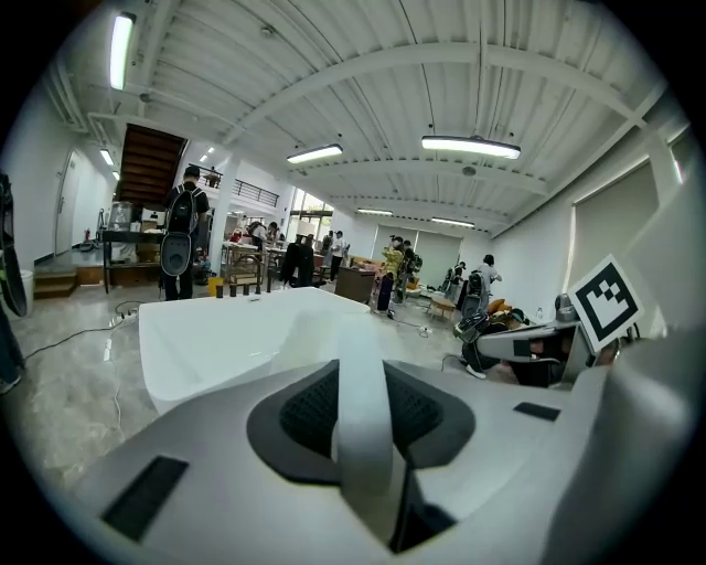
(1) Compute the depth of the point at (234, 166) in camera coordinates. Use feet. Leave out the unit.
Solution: 7.9
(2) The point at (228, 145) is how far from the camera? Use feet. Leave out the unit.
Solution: 6.9
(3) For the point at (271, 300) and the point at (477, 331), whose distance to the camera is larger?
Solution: point at (477, 331)
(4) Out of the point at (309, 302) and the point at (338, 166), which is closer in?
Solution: point at (309, 302)
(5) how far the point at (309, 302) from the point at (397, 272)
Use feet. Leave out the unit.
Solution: 6.6
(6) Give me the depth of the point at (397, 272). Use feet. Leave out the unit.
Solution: 9.5
